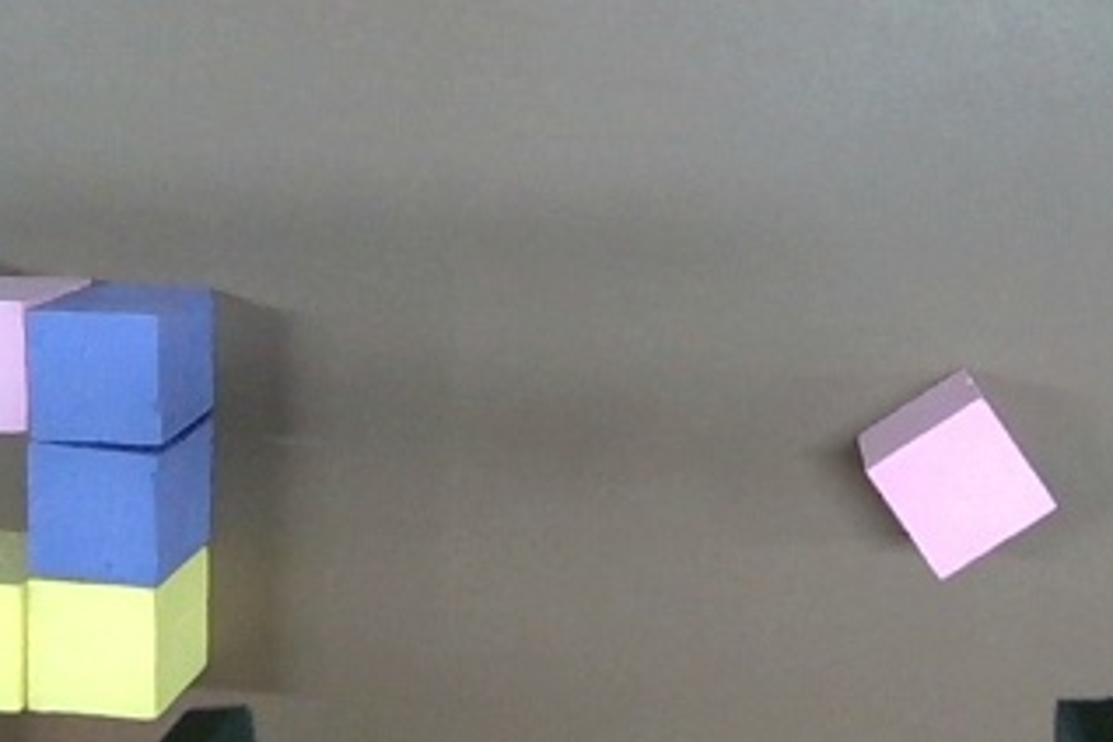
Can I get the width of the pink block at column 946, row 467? Something like 6.0 cm.
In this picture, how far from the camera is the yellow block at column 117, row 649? Approximately 59.9 cm.
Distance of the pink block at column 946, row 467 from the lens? The camera is 57.8 cm from the pink block at column 946, row 467.
